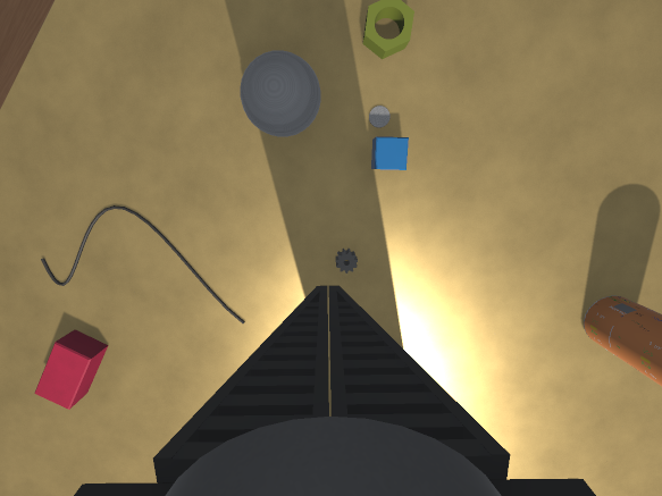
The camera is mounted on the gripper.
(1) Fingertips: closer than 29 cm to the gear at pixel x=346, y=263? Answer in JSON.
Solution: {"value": true}
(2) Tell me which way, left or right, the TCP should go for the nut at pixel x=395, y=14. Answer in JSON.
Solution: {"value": "right"}
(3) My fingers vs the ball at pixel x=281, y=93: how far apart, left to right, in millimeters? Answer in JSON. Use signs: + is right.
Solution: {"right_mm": -34}
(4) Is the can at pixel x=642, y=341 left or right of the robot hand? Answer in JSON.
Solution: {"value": "right"}
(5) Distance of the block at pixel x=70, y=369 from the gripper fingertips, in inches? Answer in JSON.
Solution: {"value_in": 13.4}
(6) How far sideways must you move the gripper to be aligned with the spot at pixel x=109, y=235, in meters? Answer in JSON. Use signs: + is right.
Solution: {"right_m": -0.224}
